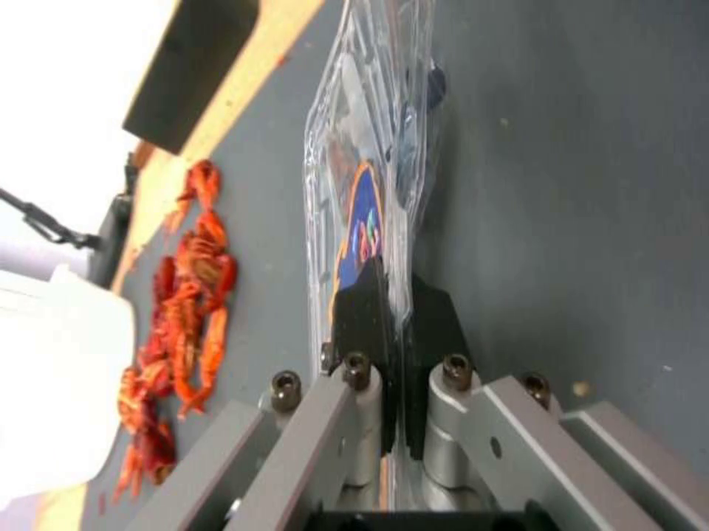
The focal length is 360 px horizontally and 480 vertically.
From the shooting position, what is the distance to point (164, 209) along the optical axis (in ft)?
1.82

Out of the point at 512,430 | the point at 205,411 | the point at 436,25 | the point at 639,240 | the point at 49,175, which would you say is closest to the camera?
the point at 512,430

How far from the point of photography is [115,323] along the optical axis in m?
0.47

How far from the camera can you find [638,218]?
0.412 feet

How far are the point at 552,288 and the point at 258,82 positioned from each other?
1.188 ft

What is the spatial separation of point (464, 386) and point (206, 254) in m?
0.30

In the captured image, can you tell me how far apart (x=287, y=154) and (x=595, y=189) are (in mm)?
243

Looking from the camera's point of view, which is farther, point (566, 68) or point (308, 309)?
point (308, 309)

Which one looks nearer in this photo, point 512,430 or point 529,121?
point 512,430

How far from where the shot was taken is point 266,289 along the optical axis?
29.0 centimetres

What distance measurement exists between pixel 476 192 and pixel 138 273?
569 millimetres

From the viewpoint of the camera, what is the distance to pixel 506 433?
74 millimetres

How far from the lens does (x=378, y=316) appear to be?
11.1 centimetres

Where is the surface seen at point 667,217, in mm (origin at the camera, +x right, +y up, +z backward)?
(104, 13, -120)

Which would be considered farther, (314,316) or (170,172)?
(170,172)

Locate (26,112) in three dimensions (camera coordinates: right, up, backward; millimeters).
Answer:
(-605, 216, -651)

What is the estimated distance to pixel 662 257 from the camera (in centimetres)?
11.9

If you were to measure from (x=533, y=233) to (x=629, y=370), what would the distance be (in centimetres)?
5.1

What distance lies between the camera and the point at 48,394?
392mm

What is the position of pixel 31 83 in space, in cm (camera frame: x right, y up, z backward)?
(-56.0, 24.0, -61.1)

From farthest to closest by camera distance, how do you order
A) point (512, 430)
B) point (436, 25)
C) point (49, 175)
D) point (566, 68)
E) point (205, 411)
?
point (49, 175) > point (205, 411) > point (436, 25) > point (566, 68) > point (512, 430)

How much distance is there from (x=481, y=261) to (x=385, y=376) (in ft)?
0.28

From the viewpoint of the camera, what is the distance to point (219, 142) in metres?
0.44
